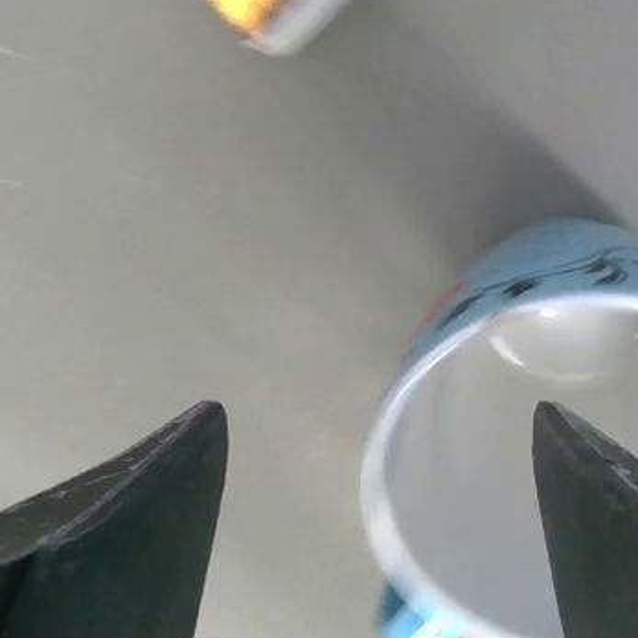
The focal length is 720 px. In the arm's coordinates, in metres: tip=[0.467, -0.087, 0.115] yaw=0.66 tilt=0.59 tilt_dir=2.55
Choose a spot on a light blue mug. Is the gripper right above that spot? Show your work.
Light blue mug: pixel (477, 537)
Going straight down, the gripper lands at: (379, 416)
Offset right in the image: about 0.020 m
Offset up in the image: about -0.038 m
Image right, in the arm's axes = (cos(yaw), sin(yaw)) = (cos(0.66), sin(0.66)) = (0.790, 0.613)
Image up, in the arm's axes = (-sin(yaw), cos(yaw)) = (-0.613, 0.790)
Move = offset right * image right + offset up * image up = 0.020 * (0.790, 0.613) + (-0.038) * (-0.613, 0.790) = (0.039, -0.018) m
New position = tip + move = (0.467, -0.087) + (0.039, -0.018) = (0.506, -0.105) m
Length of the move = sqrt(0.039^2 + (-0.018)^2) = 0.043 m
Lined up (within 0.02 m)? 0.043 >= 0.02, so no
